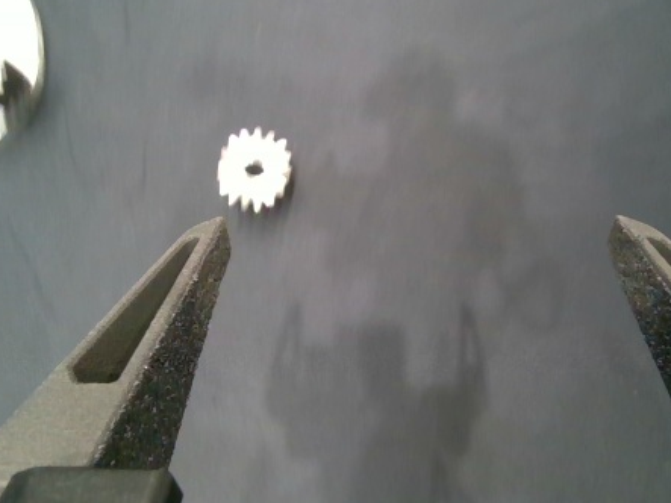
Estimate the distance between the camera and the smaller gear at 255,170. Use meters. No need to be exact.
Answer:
Around 0.30 m
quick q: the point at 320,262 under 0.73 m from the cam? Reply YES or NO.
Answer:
YES
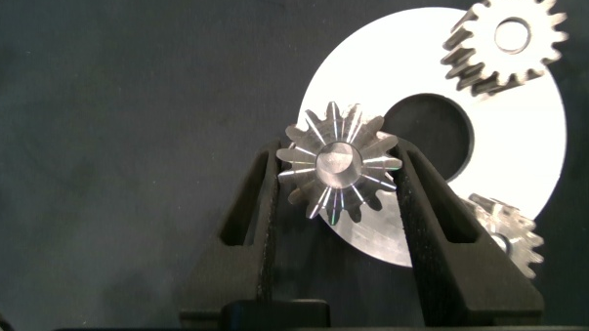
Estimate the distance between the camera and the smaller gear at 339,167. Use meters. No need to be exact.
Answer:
Around 0.10 m
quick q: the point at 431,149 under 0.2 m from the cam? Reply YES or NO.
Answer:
YES
